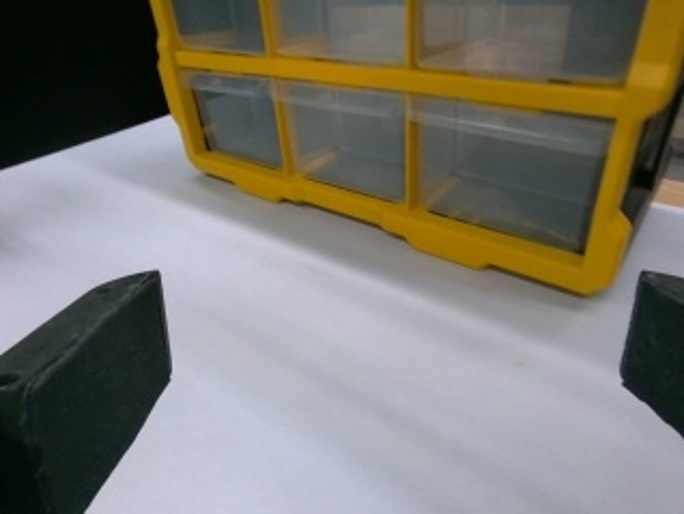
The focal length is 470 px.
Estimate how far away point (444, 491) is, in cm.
18.5
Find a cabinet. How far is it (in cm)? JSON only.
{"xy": [414, 127], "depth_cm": 29.7}
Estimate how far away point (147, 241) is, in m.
0.373
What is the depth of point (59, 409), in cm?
6.2
